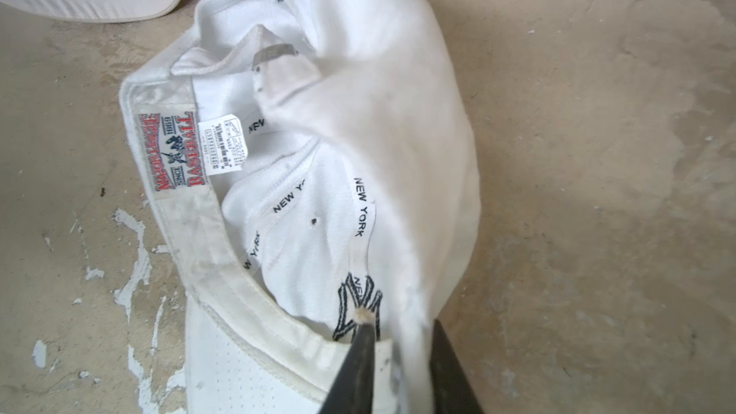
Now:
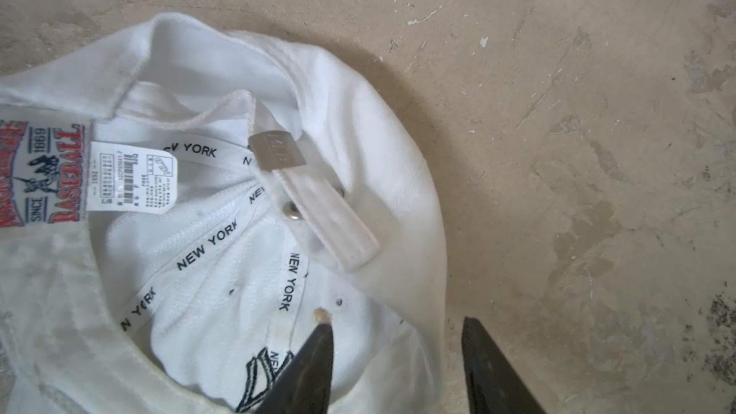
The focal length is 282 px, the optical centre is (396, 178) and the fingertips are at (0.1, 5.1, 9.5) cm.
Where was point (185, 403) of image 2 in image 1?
[290, 327]
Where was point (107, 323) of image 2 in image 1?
[233, 260]
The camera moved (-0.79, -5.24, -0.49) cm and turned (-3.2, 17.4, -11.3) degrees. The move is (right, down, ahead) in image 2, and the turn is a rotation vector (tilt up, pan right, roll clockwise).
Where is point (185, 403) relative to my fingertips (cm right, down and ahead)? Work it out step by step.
In image 1: (290, 327)
Lens distortion: small
Corrected for the turn = (290, 327) rotated by (3.2, -17.4, 11.3) degrees = (148, 298)
Disparity in y = 298 - 403 = -105 px
Pixels from centre = 298 - 178 = 120 px
Depth = (focal length × move down - pixels from centre × move ahead) / disparity = (282 × (-5.24) - 120 × (-0.49)) / (-105) = (-1477.68 - (-58.8)) / (-105) = -1418.88 / (-105) = 13.5 cm
Right of the camera ≈ -10.2 cm
Down from the camera ≈ 10.1 cm
From the fingertips = (right, down, depth) - fingertips = (-10.2, 10.1, 13.5) - (0.1, 5.1, 9.5) = (-10.3, 5.0, 4.0) cm
Would closing now pinch that exact spot? no
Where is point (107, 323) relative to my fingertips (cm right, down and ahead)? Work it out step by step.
In image 1: (233, 260)
Lens distortion: small
Corrected for the turn = (233, 260) rotated by (3.2, -17.4, 11.3) degrees = (76, 212)
Disparity in y = 212 - 323 = -111 px
Pixels from centre = 212 - 178 = 34 px
Depth = (focal length × move down - pixels from centre × move ahead) / disparity = (282 × (-5.24) - 34 × (-0.49)) / (-111) = (-1477.68 - (-16.66)) / (-111) = -1461.02 / (-111) = 13.2 cm
Right of the camera ≈ -13.6 cm
Down from the camera ≈ 6.3 cm
From the fingertips = (right, down, depth) - fingertips = (-13.6, 6.3, 13.2) - (0.1, 5.1, 9.5) = (-13.7, 1.2, 3.7) cm
Would closing now pinch that exact spot? no
